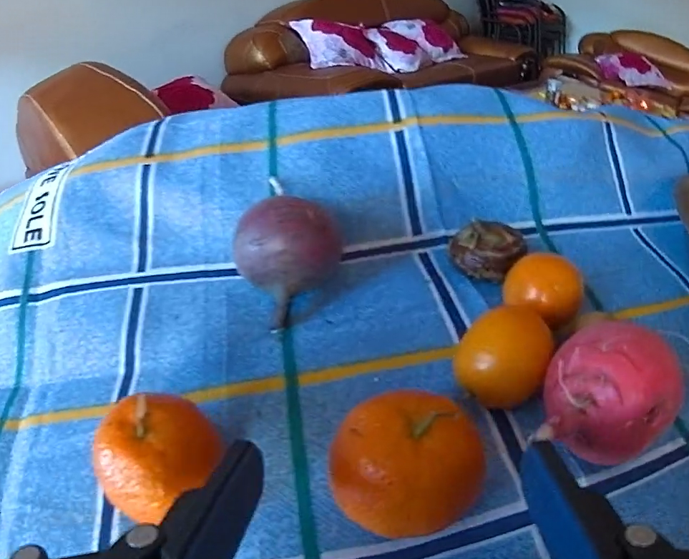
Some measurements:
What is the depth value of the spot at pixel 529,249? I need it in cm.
24.0 centimeters.
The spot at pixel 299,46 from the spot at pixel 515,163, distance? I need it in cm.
224.9 centimeters.
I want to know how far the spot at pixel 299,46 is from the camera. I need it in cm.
212.6 centimeters.
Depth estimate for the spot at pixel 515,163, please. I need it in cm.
25.5 centimeters.
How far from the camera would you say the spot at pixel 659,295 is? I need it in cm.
20.3 centimeters.
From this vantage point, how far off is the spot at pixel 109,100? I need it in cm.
96.0 centimeters.
